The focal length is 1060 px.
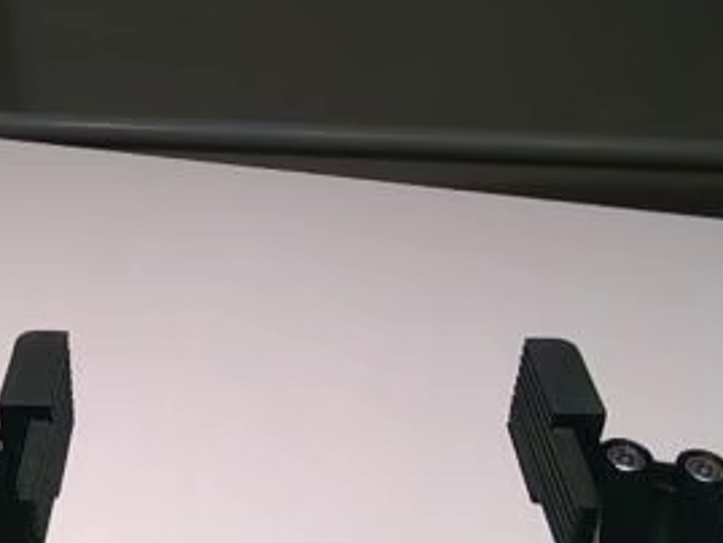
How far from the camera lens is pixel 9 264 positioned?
39.8cm

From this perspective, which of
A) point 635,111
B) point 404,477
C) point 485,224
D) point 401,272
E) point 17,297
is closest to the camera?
point 404,477

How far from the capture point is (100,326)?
369mm

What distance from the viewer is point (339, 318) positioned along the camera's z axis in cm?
38.3

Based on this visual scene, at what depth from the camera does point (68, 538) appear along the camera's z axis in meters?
0.286

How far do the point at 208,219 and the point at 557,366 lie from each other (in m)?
0.278

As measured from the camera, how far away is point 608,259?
1.403ft

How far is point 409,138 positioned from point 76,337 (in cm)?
47.3

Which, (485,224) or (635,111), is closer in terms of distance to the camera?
(485,224)

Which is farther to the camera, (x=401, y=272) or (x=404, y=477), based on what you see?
(x=401, y=272)

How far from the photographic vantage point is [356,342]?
37.1cm

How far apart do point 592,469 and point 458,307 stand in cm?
23.8

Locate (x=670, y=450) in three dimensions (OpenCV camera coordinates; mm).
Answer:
(92, 54, 337)

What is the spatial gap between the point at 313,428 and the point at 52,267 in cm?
13.3

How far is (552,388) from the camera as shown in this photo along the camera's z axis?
169mm

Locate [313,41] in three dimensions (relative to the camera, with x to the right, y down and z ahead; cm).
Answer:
(-4.5, -20.5, 94.1)

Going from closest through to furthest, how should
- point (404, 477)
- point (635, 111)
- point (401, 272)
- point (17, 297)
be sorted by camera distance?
point (404, 477)
point (17, 297)
point (401, 272)
point (635, 111)

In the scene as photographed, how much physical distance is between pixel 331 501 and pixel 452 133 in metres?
0.530

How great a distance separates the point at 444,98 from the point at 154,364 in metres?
0.664

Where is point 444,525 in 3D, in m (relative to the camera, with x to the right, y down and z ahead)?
(0.022, 0.070, 0.302)

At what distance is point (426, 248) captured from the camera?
0.426 metres

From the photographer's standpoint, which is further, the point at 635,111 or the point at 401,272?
the point at 635,111

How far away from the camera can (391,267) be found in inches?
16.25
